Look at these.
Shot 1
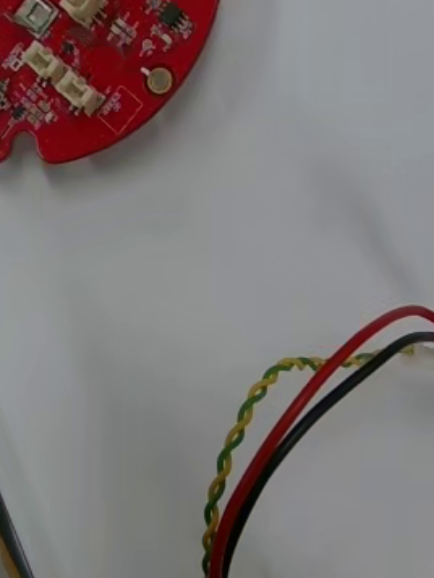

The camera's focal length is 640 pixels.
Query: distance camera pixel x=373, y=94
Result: approx. 161 mm
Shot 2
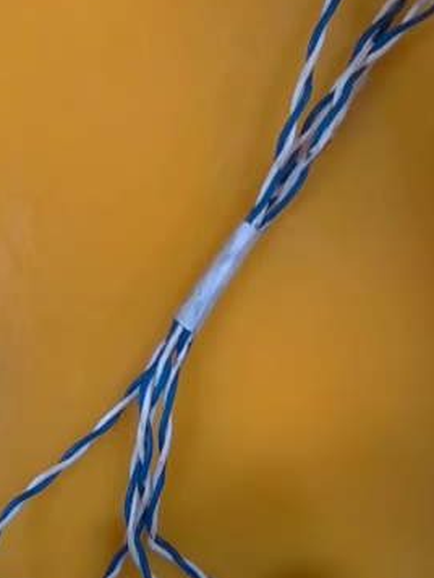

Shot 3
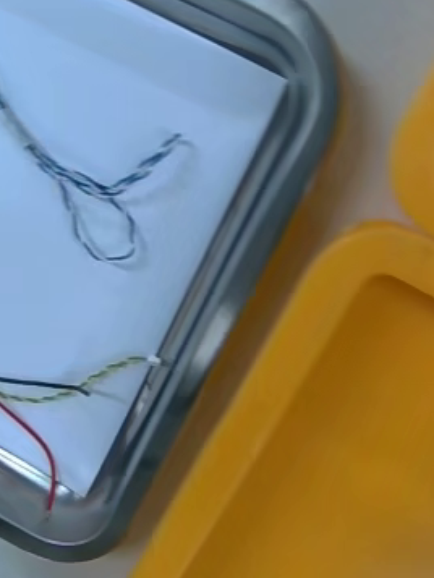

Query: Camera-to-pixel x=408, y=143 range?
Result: approx. 182 mm
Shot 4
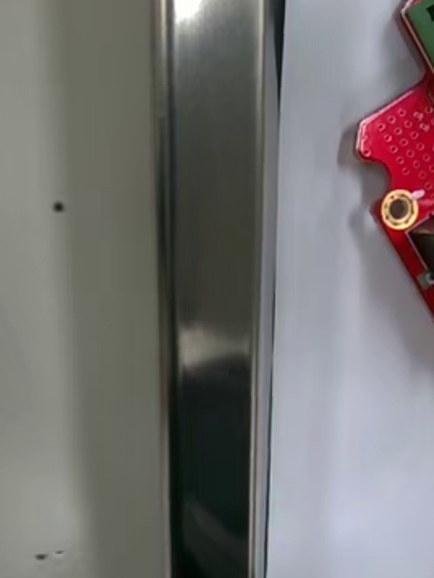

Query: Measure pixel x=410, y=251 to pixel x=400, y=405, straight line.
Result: approx. 31 mm
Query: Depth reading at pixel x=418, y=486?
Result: approx. 133 mm
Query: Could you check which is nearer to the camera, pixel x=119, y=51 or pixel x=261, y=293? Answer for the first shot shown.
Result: pixel x=119, y=51
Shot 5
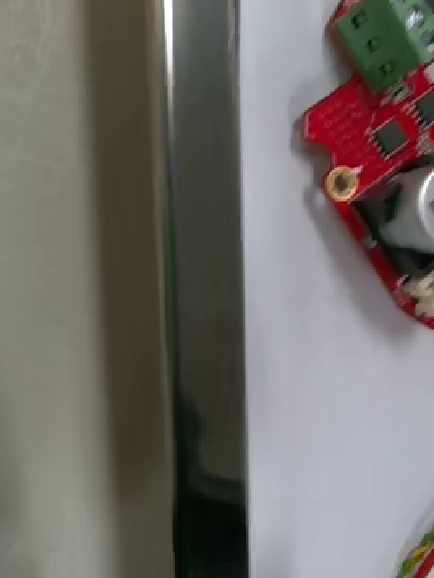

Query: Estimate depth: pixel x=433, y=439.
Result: approx. 151 mm
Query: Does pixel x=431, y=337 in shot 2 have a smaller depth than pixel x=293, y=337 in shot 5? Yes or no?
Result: yes
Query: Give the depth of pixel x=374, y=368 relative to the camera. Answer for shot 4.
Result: approx. 123 mm
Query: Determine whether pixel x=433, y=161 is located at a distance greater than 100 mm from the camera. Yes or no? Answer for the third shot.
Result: yes
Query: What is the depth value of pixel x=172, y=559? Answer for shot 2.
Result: approx. 114 mm
